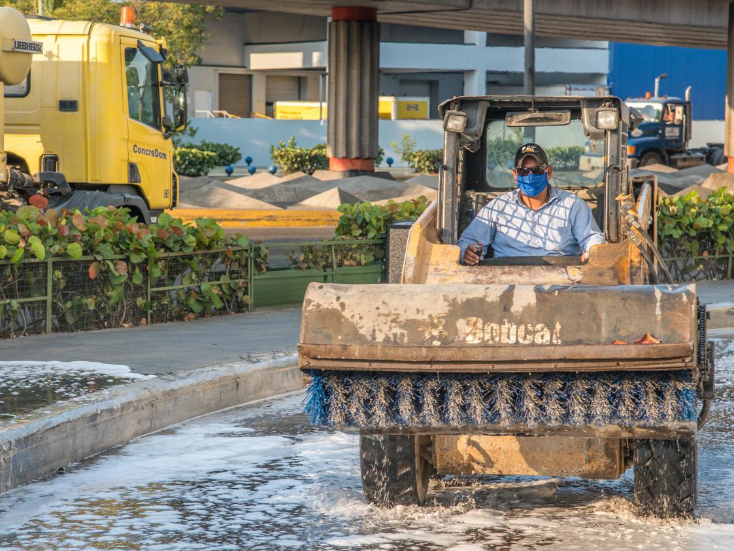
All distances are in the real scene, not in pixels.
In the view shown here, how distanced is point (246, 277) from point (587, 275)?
6.30 meters

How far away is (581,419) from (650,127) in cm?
3842

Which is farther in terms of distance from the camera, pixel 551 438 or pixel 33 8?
pixel 33 8

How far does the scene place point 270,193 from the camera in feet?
90.5

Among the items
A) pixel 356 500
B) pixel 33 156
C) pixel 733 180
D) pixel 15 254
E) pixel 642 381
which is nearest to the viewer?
pixel 642 381

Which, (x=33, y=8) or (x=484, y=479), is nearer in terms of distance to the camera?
(x=484, y=479)

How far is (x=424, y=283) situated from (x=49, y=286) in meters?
4.66

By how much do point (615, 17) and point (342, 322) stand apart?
29991 millimetres

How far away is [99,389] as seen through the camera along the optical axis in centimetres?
795

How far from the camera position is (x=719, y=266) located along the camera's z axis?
16.2 m

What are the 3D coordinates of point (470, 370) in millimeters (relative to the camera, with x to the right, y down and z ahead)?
(442, 402, 5166)

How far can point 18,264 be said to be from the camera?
33.2 feet

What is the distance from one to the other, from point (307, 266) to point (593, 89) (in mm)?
49945

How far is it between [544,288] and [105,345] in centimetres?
553

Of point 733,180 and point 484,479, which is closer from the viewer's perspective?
point 484,479

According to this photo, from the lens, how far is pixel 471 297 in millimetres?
5302

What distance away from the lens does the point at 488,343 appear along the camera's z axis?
517 cm

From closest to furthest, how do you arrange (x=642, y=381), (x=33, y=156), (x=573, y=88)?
(x=642, y=381) → (x=33, y=156) → (x=573, y=88)

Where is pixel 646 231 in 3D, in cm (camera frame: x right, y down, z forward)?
(171, -27, 739)

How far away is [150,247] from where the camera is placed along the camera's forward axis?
11.1 meters

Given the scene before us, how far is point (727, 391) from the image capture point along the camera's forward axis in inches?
368

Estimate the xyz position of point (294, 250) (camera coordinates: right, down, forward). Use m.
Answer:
(-0.78, -0.27, 13.11)

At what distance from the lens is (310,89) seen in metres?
70.1
